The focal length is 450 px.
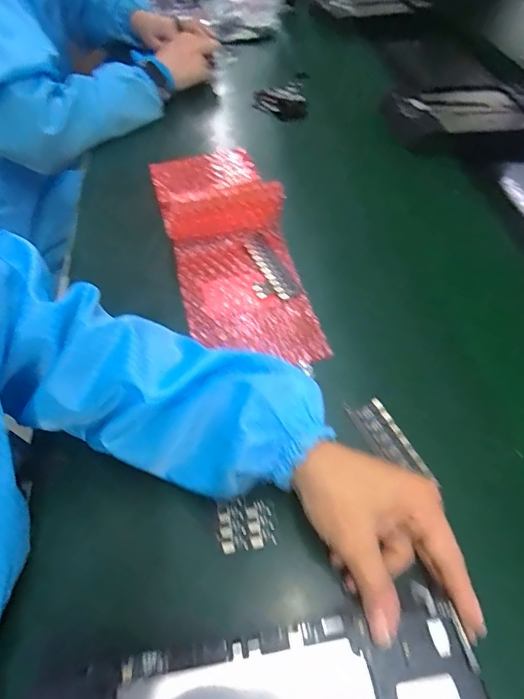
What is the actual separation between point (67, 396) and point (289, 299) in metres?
0.224

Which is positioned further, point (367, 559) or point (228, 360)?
point (228, 360)

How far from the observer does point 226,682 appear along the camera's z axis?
327mm

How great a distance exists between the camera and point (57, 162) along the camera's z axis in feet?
2.100

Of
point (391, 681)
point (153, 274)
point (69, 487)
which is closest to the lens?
point (391, 681)

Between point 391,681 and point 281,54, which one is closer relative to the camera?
point 391,681

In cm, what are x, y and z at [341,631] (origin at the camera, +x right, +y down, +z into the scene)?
(4.6, 16.3, 26.0)

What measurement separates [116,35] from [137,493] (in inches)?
33.16

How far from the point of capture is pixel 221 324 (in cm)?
42.6

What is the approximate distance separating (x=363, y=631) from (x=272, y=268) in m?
0.327

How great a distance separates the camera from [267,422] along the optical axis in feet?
0.914

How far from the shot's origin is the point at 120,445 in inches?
12.27

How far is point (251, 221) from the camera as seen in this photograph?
0.486 metres

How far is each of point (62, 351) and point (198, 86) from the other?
0.597m

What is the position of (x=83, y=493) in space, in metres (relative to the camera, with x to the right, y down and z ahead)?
(-0.135, 0.109, 0.338)

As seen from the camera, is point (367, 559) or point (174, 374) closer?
point (367, 559)

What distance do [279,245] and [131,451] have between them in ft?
0.922

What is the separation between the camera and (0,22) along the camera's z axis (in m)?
0.533

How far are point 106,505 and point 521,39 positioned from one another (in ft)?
4.798

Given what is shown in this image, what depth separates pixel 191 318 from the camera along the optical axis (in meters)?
0.435

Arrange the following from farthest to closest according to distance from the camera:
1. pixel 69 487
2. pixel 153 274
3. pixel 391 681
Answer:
pixel 153 274 > pixel 69 487 > pixel 391 681

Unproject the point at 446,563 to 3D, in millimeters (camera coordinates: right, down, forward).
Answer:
(105, 122, 257)

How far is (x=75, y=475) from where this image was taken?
34.6 cm
